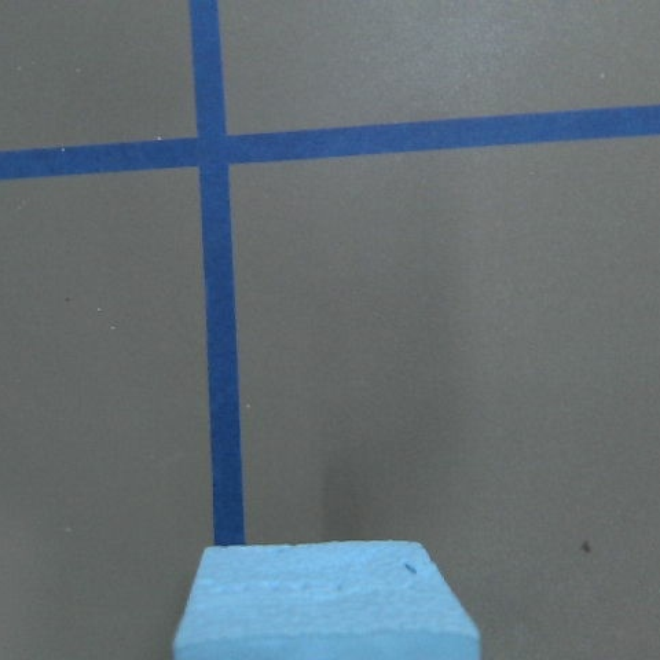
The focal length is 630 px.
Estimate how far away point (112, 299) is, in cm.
20.9
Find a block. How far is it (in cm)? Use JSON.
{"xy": [343, 598], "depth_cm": 12.5}
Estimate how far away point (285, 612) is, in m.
0.120
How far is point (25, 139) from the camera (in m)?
0.214
